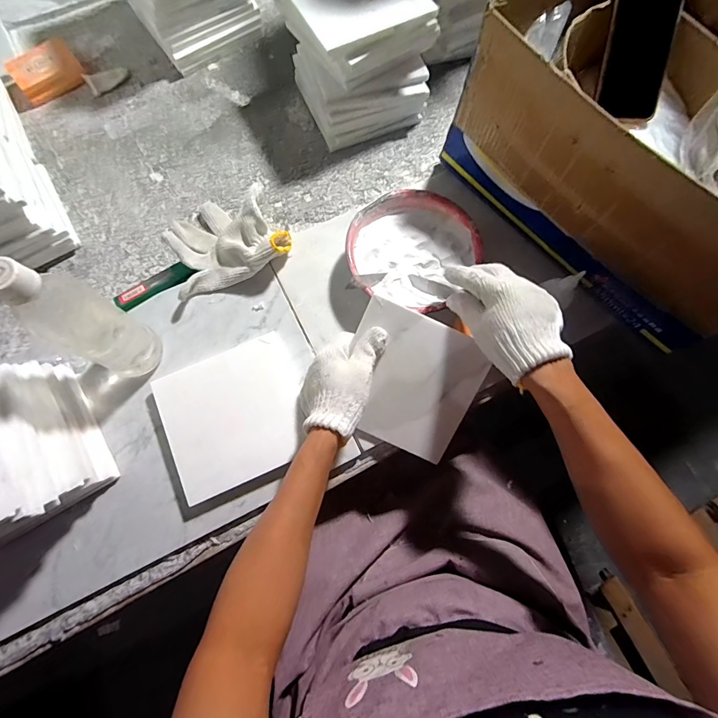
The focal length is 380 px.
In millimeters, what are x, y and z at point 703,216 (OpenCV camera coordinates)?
(304, -126, 338)

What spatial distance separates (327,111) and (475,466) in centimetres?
54.3

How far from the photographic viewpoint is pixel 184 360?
48.2cm

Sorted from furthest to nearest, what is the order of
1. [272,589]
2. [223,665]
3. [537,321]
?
[537,321]
[272,589]
[223,665]

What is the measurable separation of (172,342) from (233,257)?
5.29 inches

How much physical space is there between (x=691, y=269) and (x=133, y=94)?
2.601 feet

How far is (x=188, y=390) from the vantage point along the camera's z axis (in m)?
0.455

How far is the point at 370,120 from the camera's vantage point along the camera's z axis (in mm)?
561

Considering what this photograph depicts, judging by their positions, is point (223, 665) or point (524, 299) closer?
point (223, 665)

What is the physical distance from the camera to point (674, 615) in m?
0.291

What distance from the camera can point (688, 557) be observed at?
0.961 feet

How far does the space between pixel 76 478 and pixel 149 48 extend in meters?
0.668

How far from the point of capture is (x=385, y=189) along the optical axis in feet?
1.871

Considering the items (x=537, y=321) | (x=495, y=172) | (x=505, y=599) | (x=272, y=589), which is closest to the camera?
(x=272, y=589)

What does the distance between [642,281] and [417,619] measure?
43.7cm

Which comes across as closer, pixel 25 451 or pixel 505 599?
pixel 25 451

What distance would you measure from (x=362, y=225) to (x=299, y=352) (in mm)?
183

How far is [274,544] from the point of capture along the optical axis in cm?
32.9

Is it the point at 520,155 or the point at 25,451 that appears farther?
the point at 520,155

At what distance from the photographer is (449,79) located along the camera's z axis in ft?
2.040

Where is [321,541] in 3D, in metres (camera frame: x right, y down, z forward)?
(-0.050, 0.241, 0.505)

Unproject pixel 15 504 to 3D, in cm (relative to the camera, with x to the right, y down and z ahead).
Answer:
(-29.9, 12.7, 33.3)

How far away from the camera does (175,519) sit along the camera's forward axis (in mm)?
435
